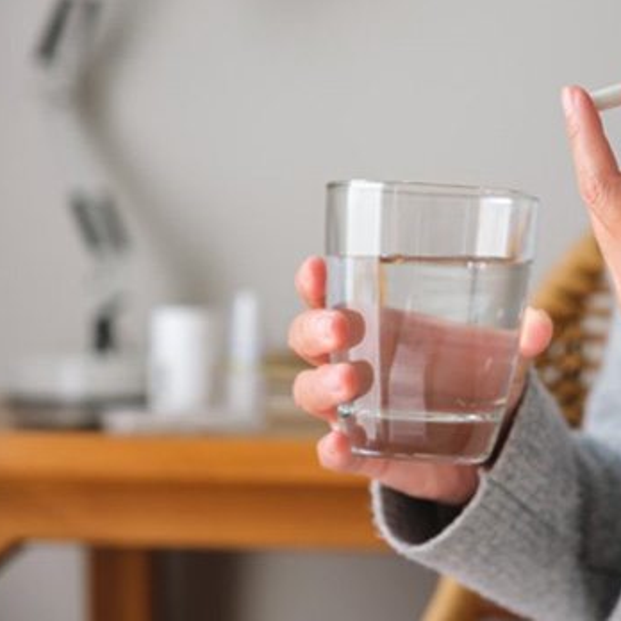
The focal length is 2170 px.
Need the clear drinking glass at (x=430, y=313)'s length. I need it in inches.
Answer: 3.9 inches
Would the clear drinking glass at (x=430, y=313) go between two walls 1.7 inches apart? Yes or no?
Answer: no
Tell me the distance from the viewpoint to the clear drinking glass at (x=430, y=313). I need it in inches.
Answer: 30.9 inches
